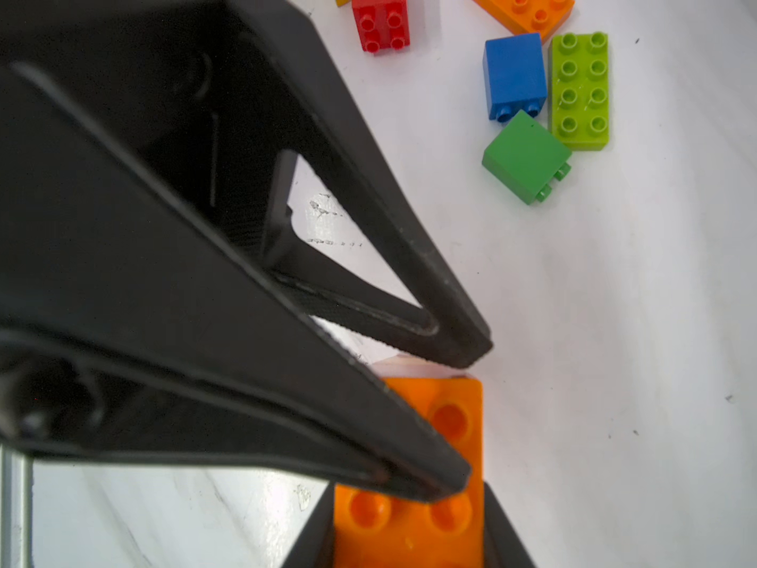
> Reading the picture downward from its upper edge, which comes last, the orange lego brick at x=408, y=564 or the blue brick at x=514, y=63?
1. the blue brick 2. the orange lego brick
2.
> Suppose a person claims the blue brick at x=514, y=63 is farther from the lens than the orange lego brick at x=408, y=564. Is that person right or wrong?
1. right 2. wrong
1.
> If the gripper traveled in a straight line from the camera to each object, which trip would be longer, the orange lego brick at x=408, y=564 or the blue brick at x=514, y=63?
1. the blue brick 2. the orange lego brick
1.
